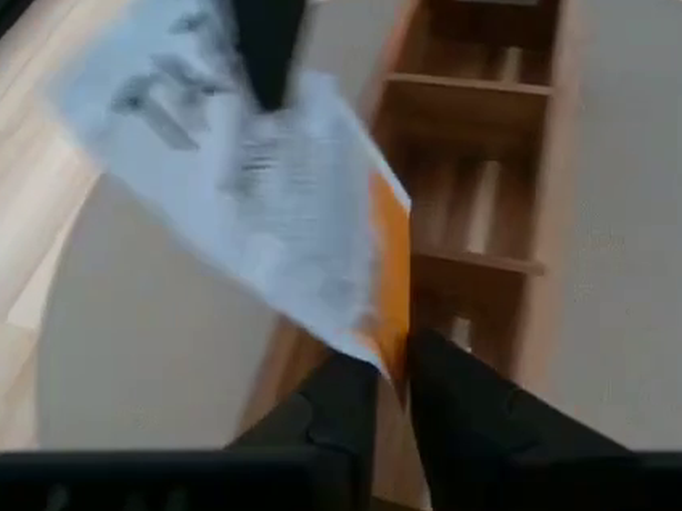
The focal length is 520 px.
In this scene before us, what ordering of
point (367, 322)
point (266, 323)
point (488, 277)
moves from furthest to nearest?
1. point (266, 323)
2. point (488, 277)
3. point (367, 322)

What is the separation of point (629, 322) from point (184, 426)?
0.173 meters

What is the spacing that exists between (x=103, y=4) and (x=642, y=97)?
0.339 metres

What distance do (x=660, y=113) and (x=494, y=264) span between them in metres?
0.151

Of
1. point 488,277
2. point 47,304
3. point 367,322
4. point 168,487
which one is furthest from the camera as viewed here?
point 47,304

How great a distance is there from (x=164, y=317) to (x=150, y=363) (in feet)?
0.068

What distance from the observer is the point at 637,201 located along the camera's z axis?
220 mm

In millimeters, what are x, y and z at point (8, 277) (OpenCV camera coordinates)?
(-158, 10, 248)

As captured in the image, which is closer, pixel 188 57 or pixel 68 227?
pixel 188 57

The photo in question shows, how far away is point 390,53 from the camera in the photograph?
0.703 ft

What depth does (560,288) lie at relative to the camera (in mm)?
204

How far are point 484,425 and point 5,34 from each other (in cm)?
41.6

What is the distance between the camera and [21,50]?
13.46 inches

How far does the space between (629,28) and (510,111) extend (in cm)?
12.9

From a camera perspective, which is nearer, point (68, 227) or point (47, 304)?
point (47, 304)

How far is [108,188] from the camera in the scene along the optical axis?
266mm

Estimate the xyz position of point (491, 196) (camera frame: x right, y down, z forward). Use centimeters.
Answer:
(6.3, -2.5, 21.9)

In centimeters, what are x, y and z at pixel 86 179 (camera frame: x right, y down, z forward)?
(-13.3, -4.0, 27.4)

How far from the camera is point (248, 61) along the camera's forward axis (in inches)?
3.28

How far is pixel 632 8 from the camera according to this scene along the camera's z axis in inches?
11.00

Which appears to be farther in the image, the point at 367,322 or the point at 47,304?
the point at 47,304

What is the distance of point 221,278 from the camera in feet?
0.750

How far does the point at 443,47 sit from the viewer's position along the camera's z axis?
0.884 ft
